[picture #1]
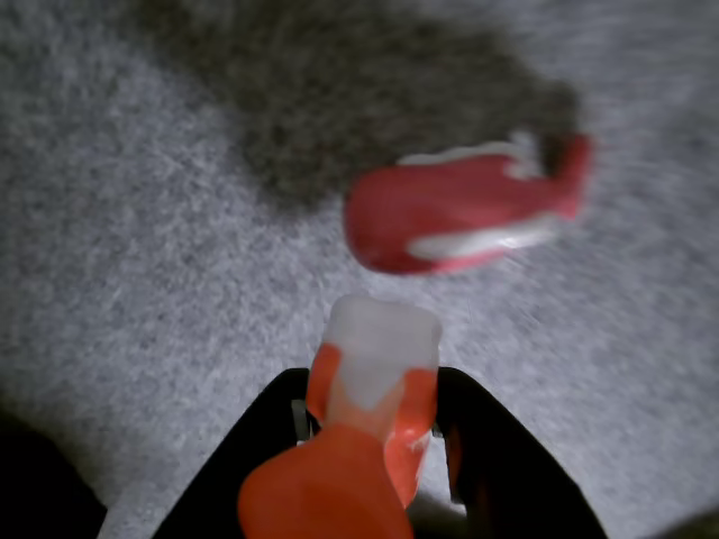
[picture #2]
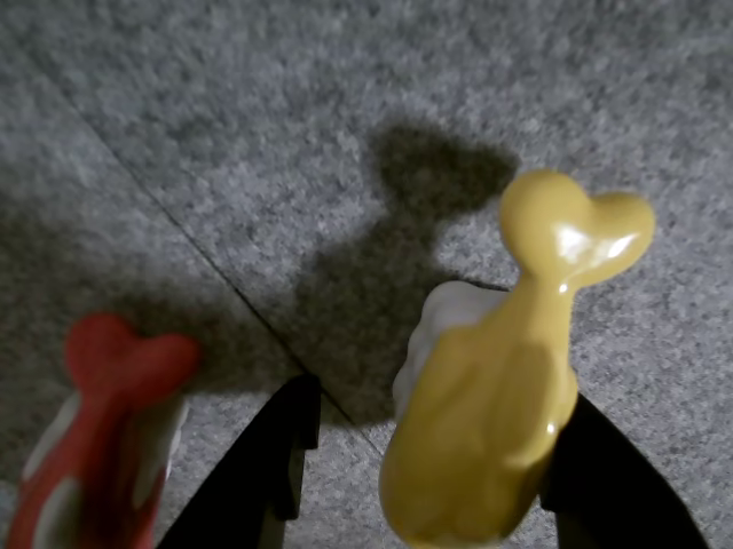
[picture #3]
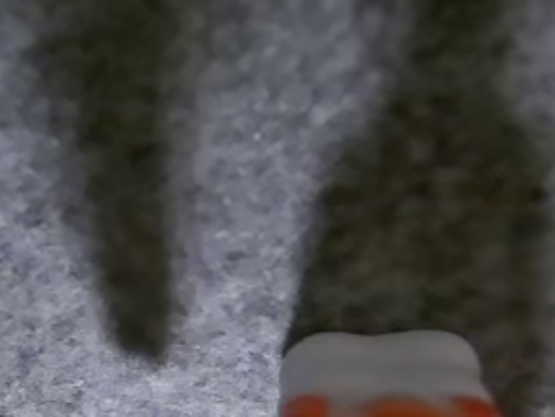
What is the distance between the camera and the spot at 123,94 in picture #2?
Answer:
around 8 cm
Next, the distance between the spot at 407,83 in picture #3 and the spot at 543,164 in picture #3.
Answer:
around 3 cm
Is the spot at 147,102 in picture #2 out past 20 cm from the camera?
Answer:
no
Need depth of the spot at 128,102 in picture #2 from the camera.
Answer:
around 8 cm
